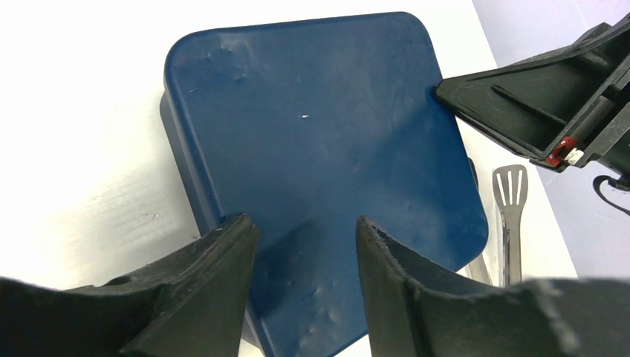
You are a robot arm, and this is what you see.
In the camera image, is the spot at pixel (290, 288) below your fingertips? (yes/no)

Yes.

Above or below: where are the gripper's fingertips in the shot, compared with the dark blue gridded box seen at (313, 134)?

Below.

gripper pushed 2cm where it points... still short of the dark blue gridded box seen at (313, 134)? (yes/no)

Yes.

